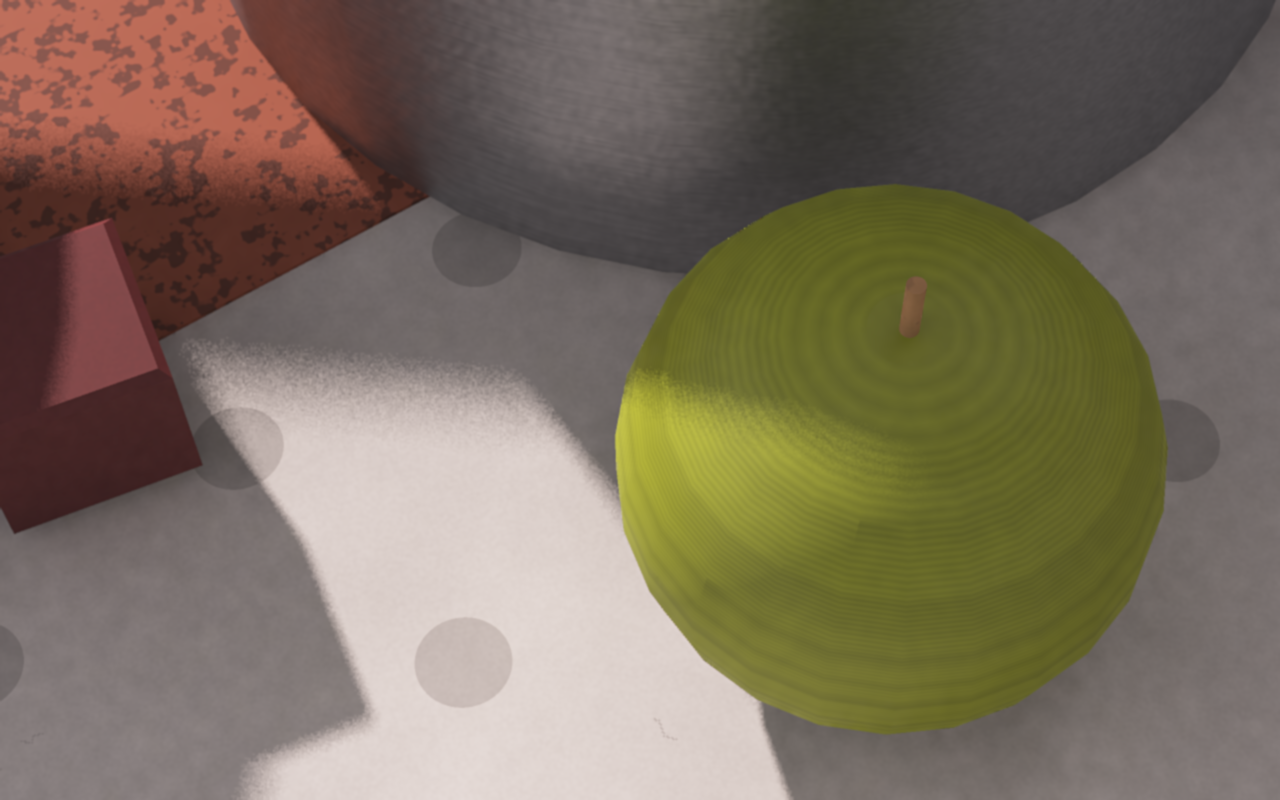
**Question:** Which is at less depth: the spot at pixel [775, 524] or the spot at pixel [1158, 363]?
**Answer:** The spot at pixel [775, 524]

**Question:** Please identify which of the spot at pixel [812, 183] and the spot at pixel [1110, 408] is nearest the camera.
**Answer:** The spot at pixel [1110, 408]

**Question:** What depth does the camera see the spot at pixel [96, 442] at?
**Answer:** 35.8 centimeters

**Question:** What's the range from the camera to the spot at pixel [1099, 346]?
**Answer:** 31.7 centimeters

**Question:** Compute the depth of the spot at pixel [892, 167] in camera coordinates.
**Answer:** 36.7 centimeters

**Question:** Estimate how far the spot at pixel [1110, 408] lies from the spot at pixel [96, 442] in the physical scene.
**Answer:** 14.3 centimeters

